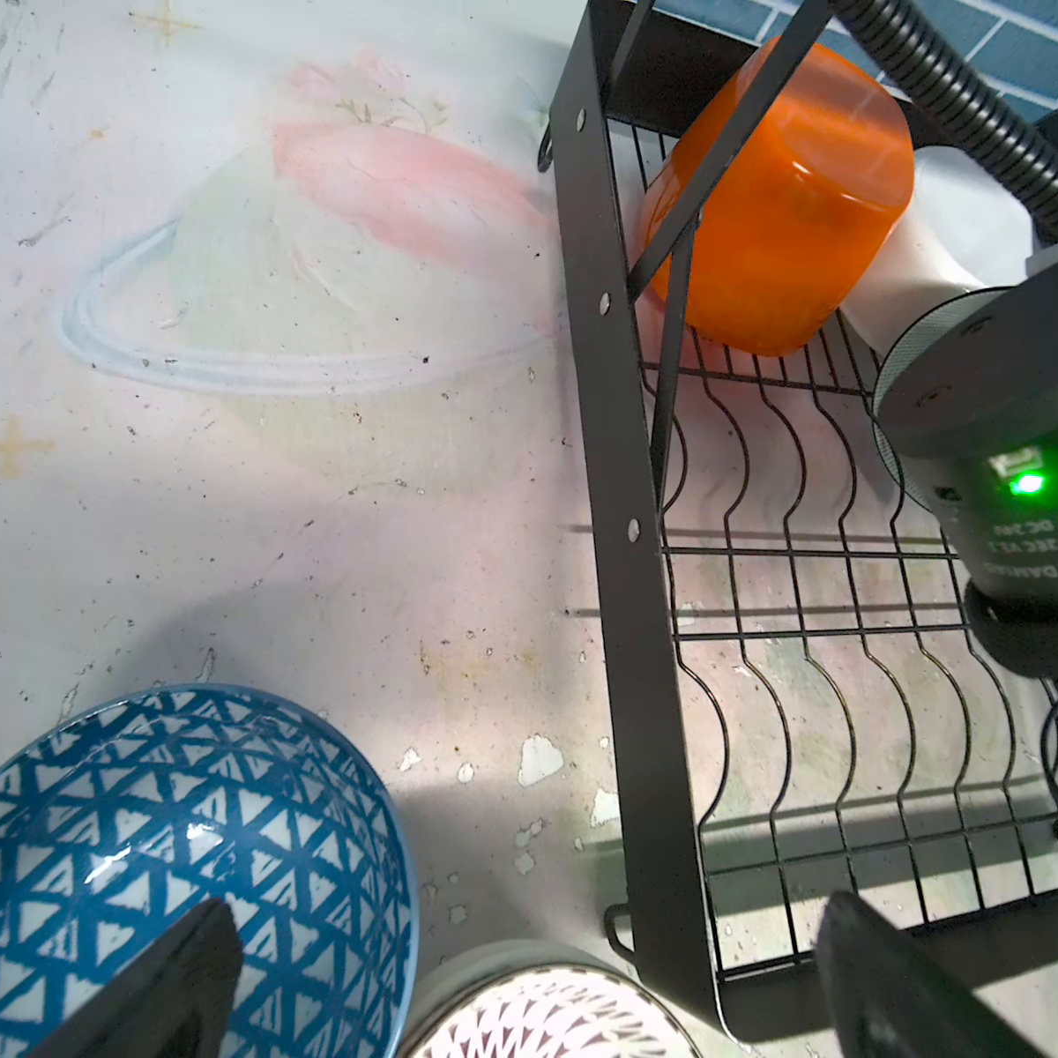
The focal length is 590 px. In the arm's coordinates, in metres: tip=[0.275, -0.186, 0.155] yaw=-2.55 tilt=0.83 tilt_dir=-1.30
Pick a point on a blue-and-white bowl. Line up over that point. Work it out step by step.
Blue-and-white bowl: at (137, 871)
Going straight down, the gripper lands at: (398, 826)
Gap right in the image ≈ -0.080 m
Gap up in the image ≈ -0.009 m
Image right, in the arm's axes = (cos(yaw), sin(yaw)) = (cos(-2.55), sin(-2.55)) = (-0.830, -0.558)
Image up, in the arm's axes = (-sin(yaw), cos(yaw)) = (0.558, -0.830)
Move = gap right × image right + gap up × image up = -0.080 × (-0.830, -0.558) + (-0.009) × (0.558, -0.830) = (0.061, 0.052) m
New position = tip + move = (0.275, -0.186) + (0.061, 0.052) = (0.336, -0.134) m
Distance to move = √(0.061² + 0.052²) = 0.080 m
Lined up before the move (within 0.02 m)? 0.080 ≥ 0.02, so no
